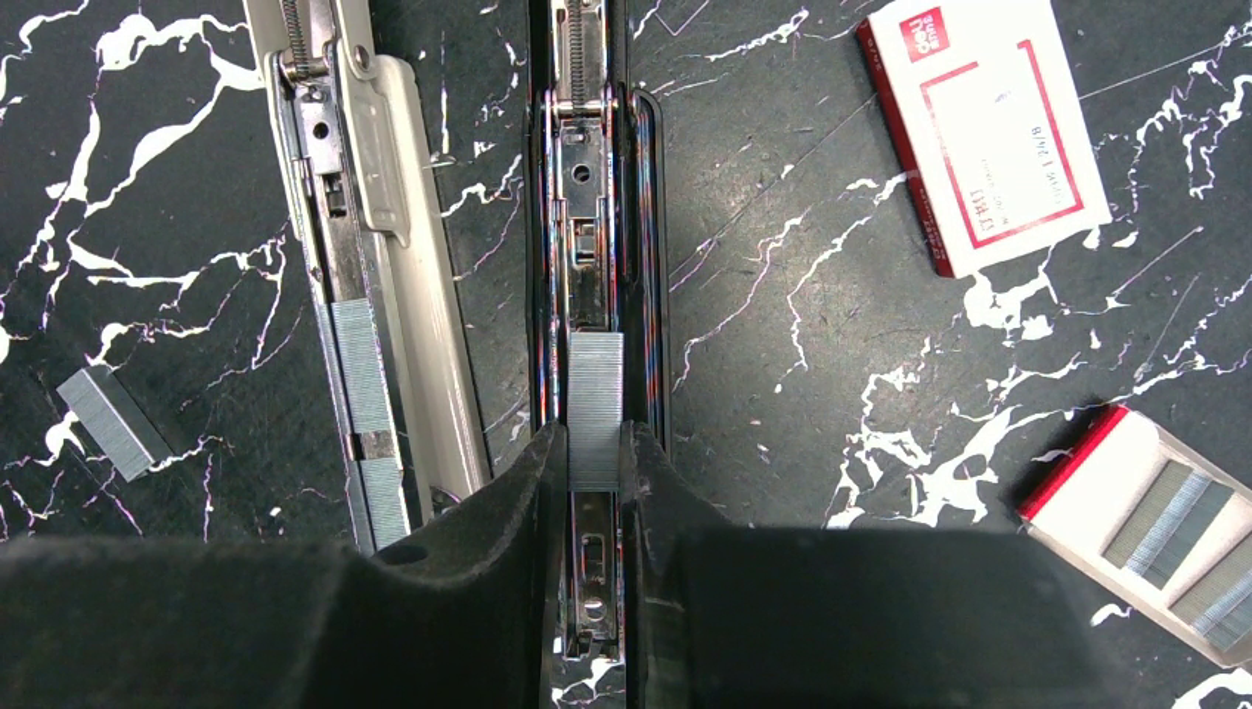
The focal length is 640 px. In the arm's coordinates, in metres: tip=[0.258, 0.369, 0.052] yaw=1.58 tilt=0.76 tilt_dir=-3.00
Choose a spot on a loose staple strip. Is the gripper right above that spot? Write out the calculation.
Loose staple strip: at (111, 421)
Where the gripper would land: (593, 436)
Gap right in the picture: about -0.154 m
Gap up in the picture: about -0.005 m (measured parallel to the ground, though from here the point appears above the landing spot)
Picture right, in the arm's axes = (cos(yaw), sin(yaw)) = (cos(1.58), sin(1.58)) = (-0.009, 1.000)
Picture up, in the arm's axes = (-sin(yaw), cos(yaw)) = (-1.000, -0.009)
Move = gap right * picture right + gap up * picture up = -0.154 * (-0.009, 1.000) + (-0.005) * (-1.000, -0.009) = (0.006, -0.154) m
Target = tip + move = (0.258, 0.369) + (0.006, -0.154) = (0.264, 0.215) m
Length of the move = sqrt(0.006^2 + (-0.154)^2) = 0.154 m
Lined up (within 0.02 m)? 0.154 >= 0.02, so no
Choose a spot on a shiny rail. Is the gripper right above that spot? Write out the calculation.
Shiny rail: at (591, 222)
Where the gripper would land: (593, 436)
Gap right in the picture: about -0.001 m
Gap up in the picture: about 0.050 m
Picture right, in the arm's axes = (cos(yaw), sin(yaw)) = (cos(1.58), sin(1.58)) = (-0.009, 1.000)
Picture up, in the arm's axes = (-sin(yaw), cos(yaw)) = (-1.000, -0.009)
Move = gap right * picture right + gap up * picture up = -0.001 * (-0.009, 1.000) + 0.050 * (-1.000, -0.009) = (-0.050, -0.001) m
Target = tip + move = (0.258, 0.369) + (-0.050, -0.001) = (0.208, 0.368) m
Length of the move = sqrt((-0.050)^2 + (-0.001)^2) = 0.050 m
Lined up (within 0.02 m)? 0.050 >= 0.02, so no
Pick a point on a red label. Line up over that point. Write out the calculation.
Red label: at (924, 33)
Where the gripper would land: (593, 436)
Gap right in the picture: about 0.078 m
Gap up in the picture: about 0.094 m
Picture right, in the arm's axes = (cos(yaw), sin(yaw)) = (cos(1.58), sin(1.58)) = (-0.009, 1.000)
Picture up, in the arm's axes = (-sin(yaw), cos(yaw)) = (-1.000, -0.009)
Move = gap right * picture right + gap up * picture up = 0.078 * (-0.009, 1.000) + 0.094 * (-1.000, -0.009) = (-0.095, 0.077) m
Target = tip + move = (0.258, 0.369) + (-0.095, 0.077) = (0.163, 0.446) m
Length of the move = sqrt((-0.095)^2 + 0.077^2) = 0.122 m
Lined up before moving (within 0.02 m)? 0.122 >= 0.02, so no
